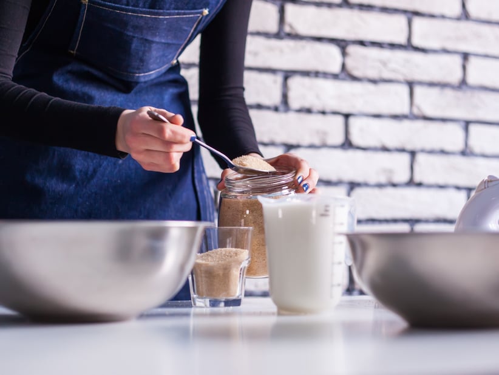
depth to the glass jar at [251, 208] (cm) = 118
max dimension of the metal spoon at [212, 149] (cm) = 18
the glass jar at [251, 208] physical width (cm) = 10
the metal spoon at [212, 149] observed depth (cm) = 120
